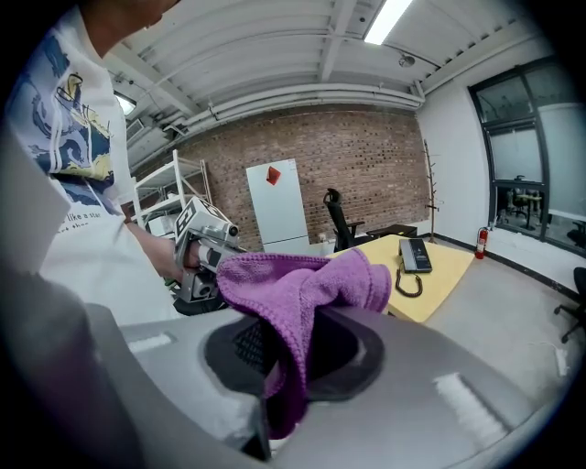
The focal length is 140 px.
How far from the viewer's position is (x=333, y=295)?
0.089 m

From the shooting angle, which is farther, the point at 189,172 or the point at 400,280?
the point at 189,172

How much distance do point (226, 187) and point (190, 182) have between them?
0.619 meters

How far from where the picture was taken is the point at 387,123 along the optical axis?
1.670 meters

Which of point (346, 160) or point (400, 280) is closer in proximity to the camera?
point (400, 280)

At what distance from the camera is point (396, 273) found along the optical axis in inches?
19.29

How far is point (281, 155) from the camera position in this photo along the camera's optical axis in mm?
1780

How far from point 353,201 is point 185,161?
235.3 cm

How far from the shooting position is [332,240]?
2087 mm

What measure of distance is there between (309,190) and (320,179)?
0.242 m

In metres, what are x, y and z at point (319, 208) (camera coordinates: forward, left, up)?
(1.979, -0.328, 0.344)

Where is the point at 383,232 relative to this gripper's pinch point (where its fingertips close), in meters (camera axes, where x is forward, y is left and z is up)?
(1.082, -0.827, 0.051)

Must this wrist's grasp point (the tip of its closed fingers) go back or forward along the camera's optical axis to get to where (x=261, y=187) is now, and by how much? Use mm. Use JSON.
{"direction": "forward", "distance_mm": 1198}

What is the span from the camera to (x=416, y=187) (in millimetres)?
1907

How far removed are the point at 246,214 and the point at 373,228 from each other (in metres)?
1.975

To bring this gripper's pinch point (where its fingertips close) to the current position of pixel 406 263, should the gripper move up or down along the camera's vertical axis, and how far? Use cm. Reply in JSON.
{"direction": "down", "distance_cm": 7.6}

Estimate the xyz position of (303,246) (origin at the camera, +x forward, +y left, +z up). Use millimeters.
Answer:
(1489, -76, -161)

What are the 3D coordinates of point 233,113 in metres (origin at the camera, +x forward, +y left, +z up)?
(1.378, 0.826, 1.548)

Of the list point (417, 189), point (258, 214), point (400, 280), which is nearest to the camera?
point (400, 280)

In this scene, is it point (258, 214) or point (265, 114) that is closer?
point (258, 214)

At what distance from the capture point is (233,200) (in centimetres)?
189.0

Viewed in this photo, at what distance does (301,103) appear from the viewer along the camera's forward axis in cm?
153.6

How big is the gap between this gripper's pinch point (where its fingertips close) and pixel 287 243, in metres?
1.359

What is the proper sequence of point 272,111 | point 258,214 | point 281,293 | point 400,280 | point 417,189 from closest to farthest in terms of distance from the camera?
point 281,293 → point 400,280 → point 258,214 → point 272,111 → point 417,189

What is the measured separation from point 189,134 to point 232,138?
0.731 m

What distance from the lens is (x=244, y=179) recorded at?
72.06 inches

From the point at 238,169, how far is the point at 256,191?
2.670ft
